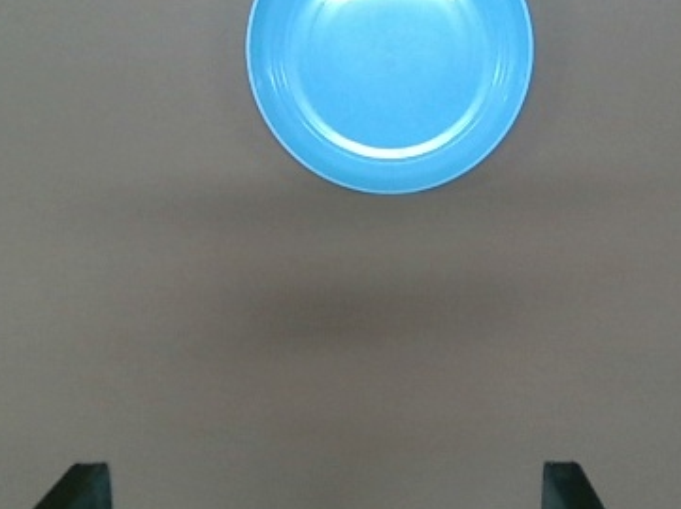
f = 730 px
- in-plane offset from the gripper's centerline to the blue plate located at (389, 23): 1.9 cm right; 15.7 cm up
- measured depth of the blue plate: 51.7 cm
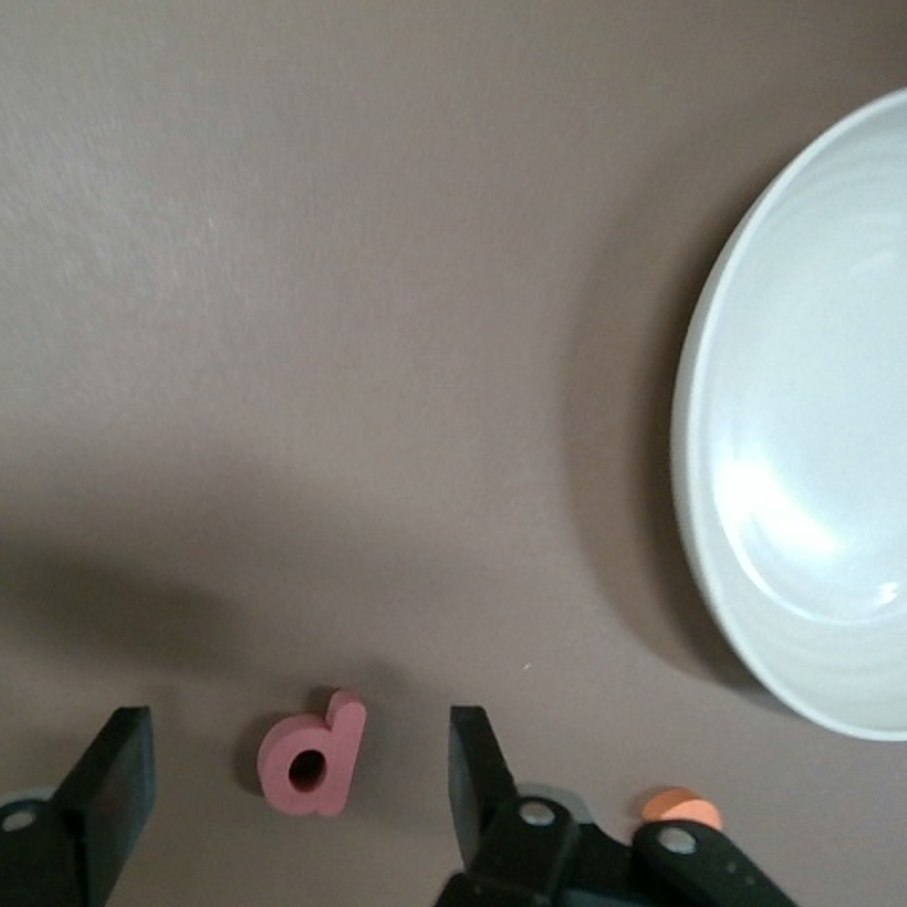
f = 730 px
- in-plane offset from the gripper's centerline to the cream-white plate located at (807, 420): 15.7 cm right; 6.9 cm up
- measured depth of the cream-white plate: 23.2 cm
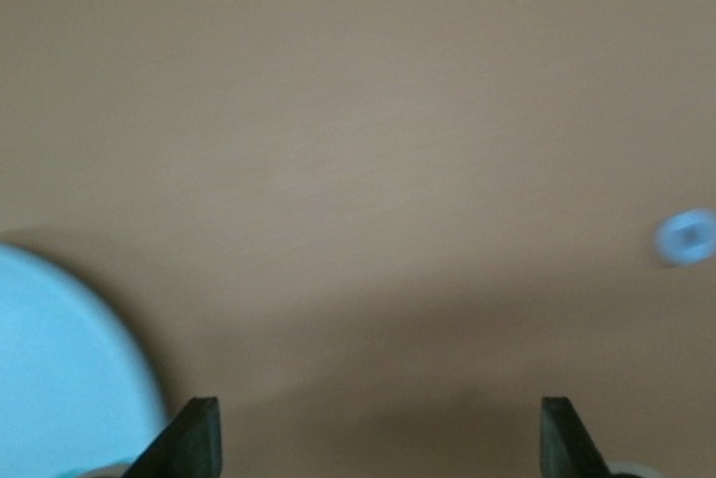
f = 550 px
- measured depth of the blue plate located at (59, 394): 25.0 cm
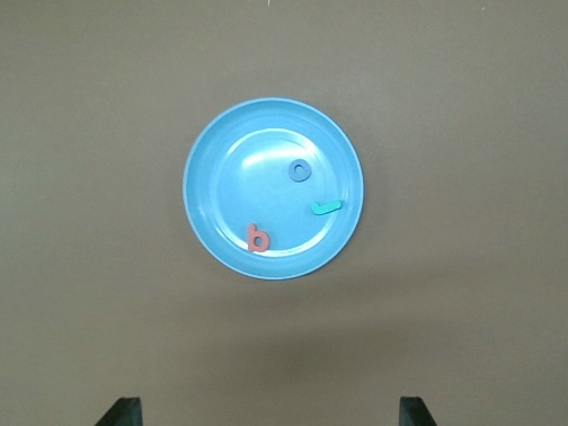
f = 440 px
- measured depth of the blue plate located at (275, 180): 49.6 cm
